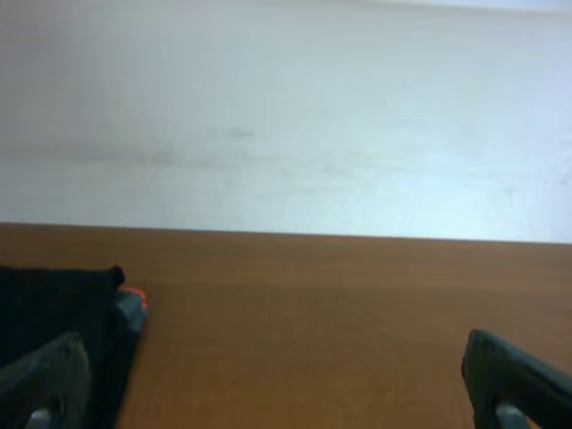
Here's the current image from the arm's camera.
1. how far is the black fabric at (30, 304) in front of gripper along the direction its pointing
241 mm
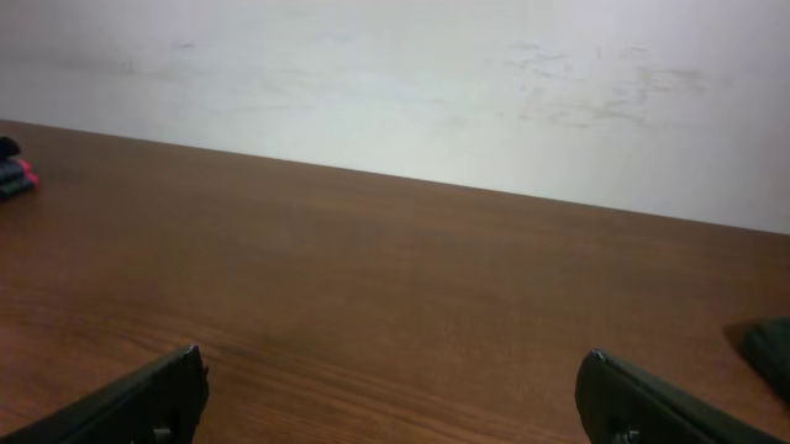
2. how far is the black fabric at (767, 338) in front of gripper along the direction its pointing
191 mm
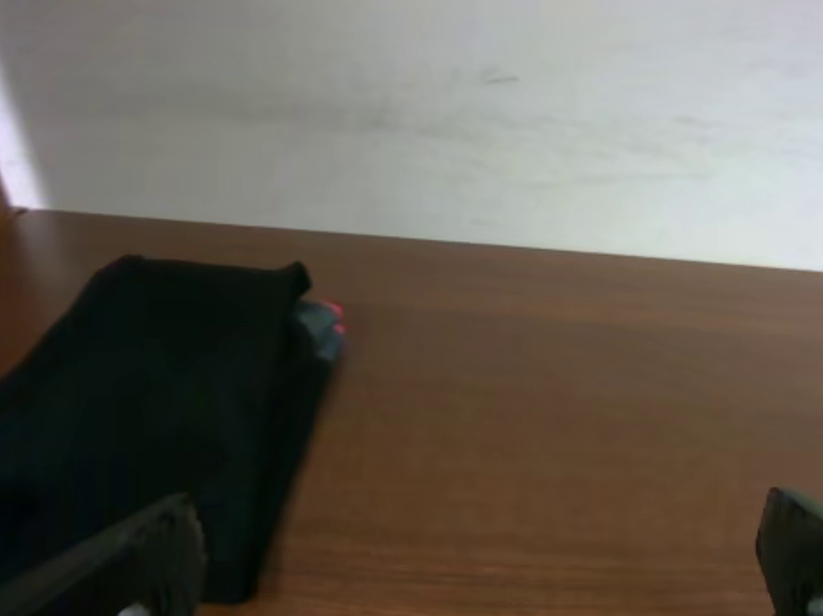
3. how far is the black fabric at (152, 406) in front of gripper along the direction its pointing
190 mm
